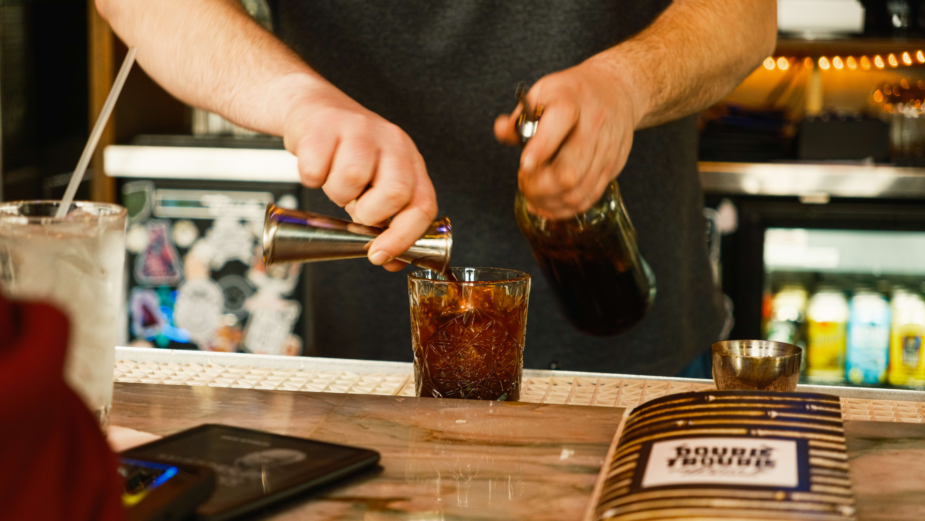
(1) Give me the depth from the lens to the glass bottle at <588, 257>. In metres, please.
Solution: Looking through the camera, the glass bottle at <588, 257> is about 1.060m away.
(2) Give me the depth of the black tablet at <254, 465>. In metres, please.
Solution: Looking through the camera, the black tablet at <254, 465> is about 0.741m away.
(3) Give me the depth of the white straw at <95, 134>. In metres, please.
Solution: Looking through the camera, the white straw at <95, 134> is about 0.751m away.
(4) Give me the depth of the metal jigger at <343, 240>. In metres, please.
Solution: Looking through the camera, the metal jigger at <343, 240> is about 0.888m away.
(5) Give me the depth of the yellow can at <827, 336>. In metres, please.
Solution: Looking through the camera, the yellow can at <827, 336> is about 2.329m away.
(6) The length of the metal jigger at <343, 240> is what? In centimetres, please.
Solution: The true length of the metal jigger at <343, 240>, not its pixel size, is 12.6cm.
